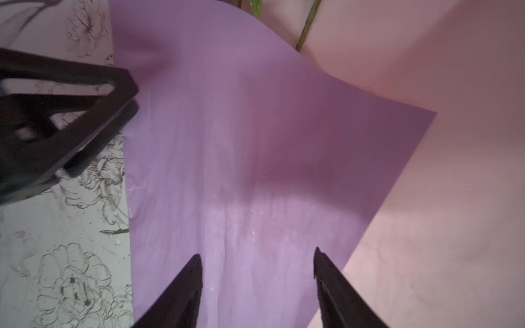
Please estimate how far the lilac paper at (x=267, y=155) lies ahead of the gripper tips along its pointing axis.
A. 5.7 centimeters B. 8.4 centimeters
B
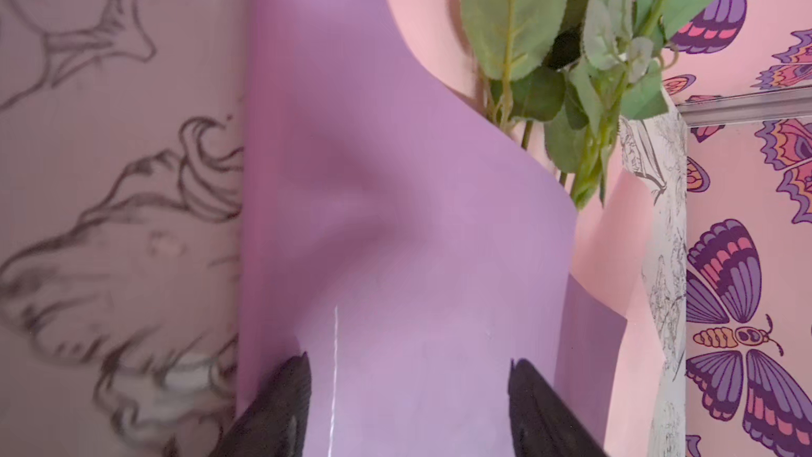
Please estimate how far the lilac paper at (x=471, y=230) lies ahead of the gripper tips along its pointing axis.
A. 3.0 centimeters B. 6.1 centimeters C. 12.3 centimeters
B
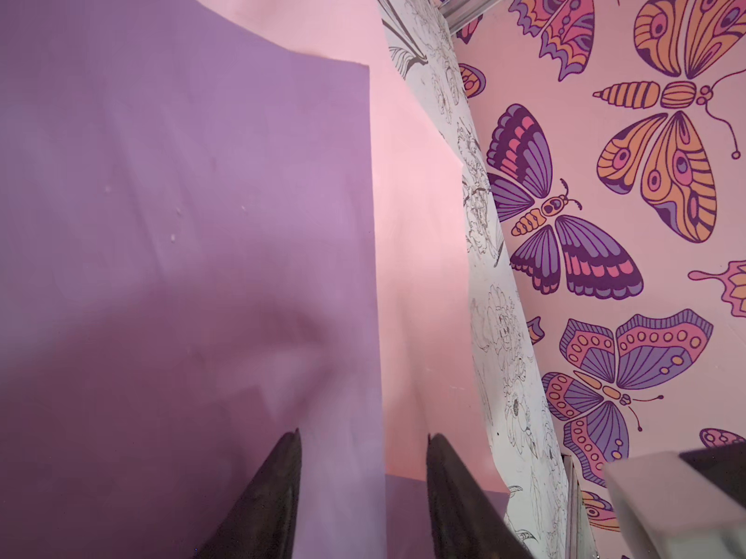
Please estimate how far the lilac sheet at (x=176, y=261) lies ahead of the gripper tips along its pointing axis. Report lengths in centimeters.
2.2 centimeters
